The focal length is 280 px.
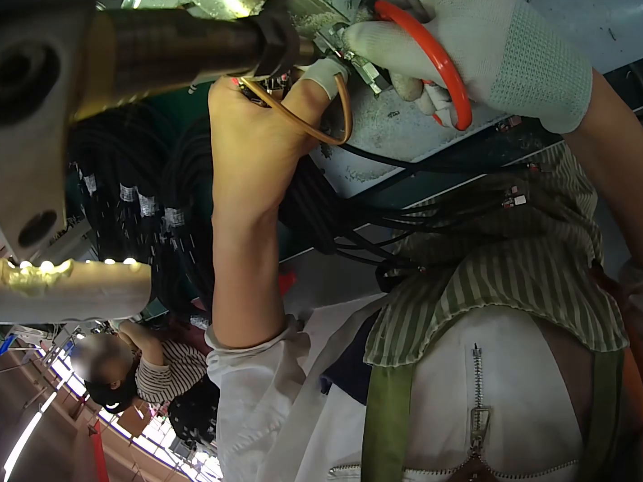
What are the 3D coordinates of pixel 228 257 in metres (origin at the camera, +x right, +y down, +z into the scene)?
(-0.065, 0.011, 0.186)

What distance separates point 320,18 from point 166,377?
114.6 centimetres

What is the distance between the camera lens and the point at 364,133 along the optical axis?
0.625 feet

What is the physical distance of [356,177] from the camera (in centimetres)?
21.3

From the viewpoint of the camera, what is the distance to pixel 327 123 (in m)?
0.197

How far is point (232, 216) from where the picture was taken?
0.163 metres

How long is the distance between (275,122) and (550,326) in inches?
7.28

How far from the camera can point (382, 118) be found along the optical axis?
0.586 feet

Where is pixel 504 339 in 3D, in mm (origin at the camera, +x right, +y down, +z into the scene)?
(108, 59, 131)

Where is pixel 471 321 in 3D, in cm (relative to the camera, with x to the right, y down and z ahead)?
(8.9, 4.9, 14.5)

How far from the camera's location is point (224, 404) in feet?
0.786

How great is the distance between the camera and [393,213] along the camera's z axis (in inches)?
9.32

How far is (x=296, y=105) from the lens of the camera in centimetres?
12.6

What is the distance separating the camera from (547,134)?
14.0cm

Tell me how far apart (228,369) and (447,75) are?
303 millimetres
